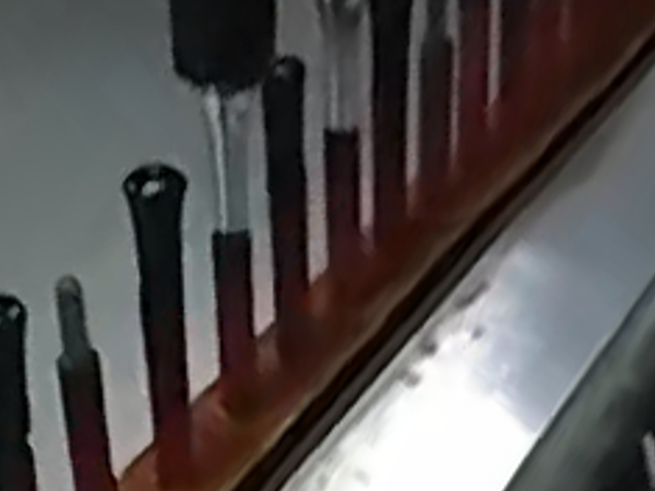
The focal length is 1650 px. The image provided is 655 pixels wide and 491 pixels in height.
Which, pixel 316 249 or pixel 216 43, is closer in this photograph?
pixel 216 43

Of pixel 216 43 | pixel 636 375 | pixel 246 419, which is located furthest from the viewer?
pixel 636 375

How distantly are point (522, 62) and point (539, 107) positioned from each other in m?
0.029

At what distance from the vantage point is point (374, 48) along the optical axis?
76.5 centimetres

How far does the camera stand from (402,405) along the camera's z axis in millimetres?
765

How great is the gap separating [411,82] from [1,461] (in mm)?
334

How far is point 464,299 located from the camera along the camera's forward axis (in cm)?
83.6

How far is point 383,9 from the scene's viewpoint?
0.762m

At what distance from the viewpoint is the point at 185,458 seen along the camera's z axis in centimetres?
67.3

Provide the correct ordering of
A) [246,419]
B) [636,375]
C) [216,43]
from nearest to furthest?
[216,43] < [246,419] < [636,375]

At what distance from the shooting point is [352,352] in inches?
30.44

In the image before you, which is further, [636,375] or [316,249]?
[636,375]

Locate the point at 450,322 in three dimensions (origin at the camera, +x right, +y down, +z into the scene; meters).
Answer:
(0.059, 0.037, 0.803)

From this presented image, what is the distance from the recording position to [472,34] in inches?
33.72

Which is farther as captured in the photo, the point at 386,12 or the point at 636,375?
the point at 636,375

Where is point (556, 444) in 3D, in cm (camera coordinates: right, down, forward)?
(12.7, 11.1, 93.2)

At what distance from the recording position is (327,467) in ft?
2.373

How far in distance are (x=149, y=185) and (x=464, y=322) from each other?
0.239 metres

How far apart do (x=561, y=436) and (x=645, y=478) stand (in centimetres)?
6.4

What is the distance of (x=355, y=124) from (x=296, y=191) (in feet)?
0.187

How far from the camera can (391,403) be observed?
76.9 centimetres

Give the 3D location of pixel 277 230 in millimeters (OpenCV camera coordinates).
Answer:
(-22, -7, 723)

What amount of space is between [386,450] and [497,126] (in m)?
0.220
